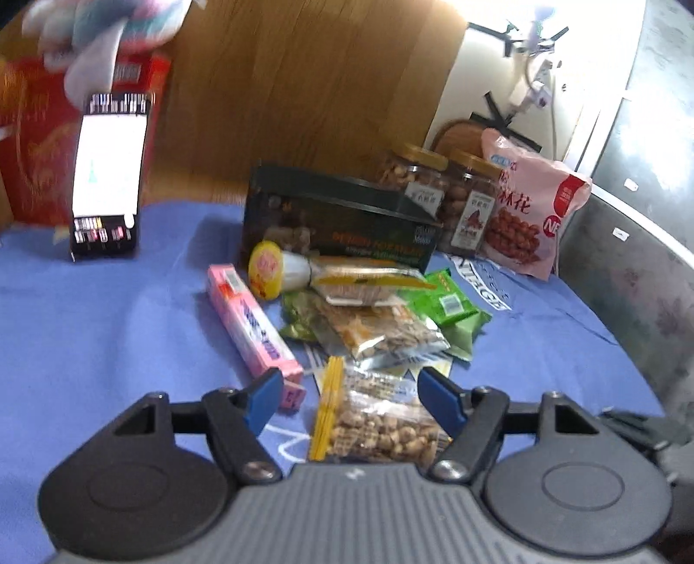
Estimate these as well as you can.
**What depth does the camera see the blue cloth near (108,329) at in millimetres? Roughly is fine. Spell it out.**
one hundred seventy-seven millimetres

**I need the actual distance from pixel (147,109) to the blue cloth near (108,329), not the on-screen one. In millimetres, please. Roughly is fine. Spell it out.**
one hundred ninety-seven millimetres

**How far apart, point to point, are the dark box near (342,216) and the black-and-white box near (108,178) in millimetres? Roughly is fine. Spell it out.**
two hundred nineteen millimetres

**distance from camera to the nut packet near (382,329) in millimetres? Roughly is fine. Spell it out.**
two hundred forty-eight millimetres

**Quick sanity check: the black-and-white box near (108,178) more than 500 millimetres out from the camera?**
no

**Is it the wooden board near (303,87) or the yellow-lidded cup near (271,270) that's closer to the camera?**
the yellow-lidded cup

